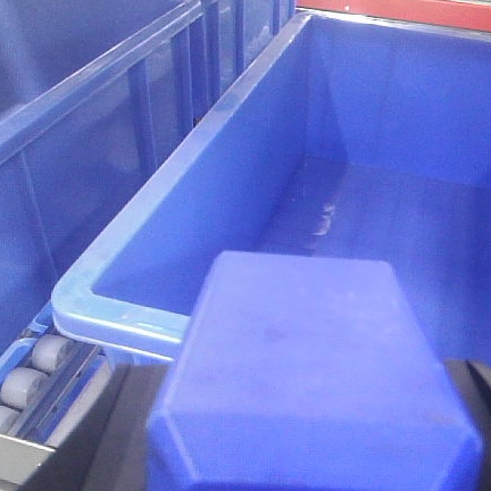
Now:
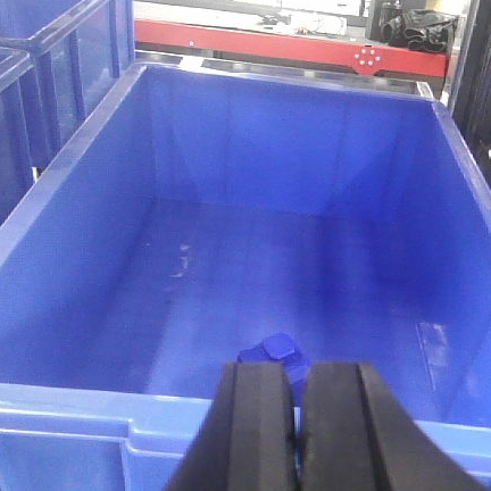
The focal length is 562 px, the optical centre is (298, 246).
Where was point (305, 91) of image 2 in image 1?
[476, 46]
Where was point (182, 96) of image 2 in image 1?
[343, 48]
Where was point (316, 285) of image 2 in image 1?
[466, 260]
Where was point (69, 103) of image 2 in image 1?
[230, 59]
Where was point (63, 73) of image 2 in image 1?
[227, 26]
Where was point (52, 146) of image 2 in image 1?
[212, 98]
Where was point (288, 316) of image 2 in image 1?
[432, 289]
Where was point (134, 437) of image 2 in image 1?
hidden
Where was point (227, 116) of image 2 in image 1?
[388, 72]
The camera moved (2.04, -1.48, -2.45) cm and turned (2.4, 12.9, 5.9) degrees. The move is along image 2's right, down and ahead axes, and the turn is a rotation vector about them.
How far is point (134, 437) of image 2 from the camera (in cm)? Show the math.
Match in image 1: hidden, so can't triangulate
Estimated depth ≈ 25.9 cm
